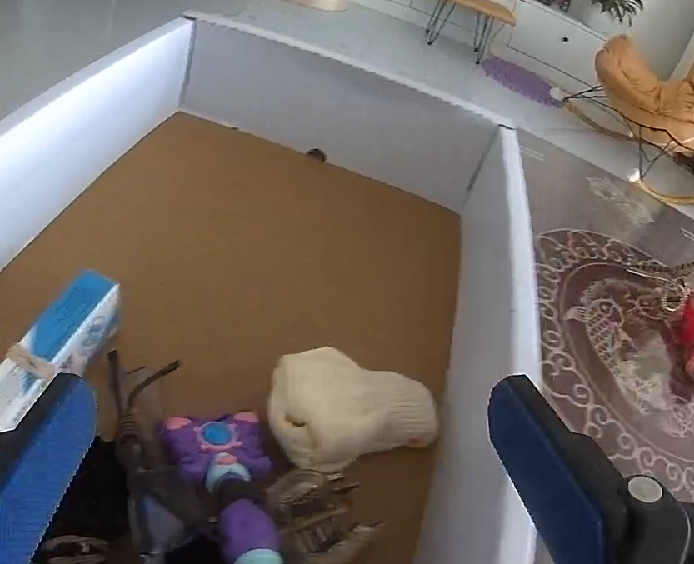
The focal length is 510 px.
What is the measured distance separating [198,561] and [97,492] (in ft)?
0.188

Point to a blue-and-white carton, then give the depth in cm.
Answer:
(50,351), 22.1 cm

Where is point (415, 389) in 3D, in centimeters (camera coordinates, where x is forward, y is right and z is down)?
(30.2, 4.2, 6.4)

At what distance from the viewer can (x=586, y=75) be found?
260.1cm

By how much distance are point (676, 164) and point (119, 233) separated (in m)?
3.022

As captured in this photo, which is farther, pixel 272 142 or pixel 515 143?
pixel 272 142

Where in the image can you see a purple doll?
[238, 502]

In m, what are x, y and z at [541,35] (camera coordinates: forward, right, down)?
(2.529, 1.152, -1.362)

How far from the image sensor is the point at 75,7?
191.2 centimetres

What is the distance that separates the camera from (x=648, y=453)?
34.6 cm

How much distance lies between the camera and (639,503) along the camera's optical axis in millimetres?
70

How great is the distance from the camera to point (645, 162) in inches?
88.44

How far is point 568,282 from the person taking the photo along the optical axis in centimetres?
46.5

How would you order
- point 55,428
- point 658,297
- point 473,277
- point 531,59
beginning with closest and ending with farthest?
point 55,428, point 473,277, point 658,297, point 531,59

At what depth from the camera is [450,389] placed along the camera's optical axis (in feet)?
1.086

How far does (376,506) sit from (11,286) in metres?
0.265

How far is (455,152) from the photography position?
453 millimetres

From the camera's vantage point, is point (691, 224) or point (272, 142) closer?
point (272, 142)

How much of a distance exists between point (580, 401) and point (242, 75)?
40.7 cm
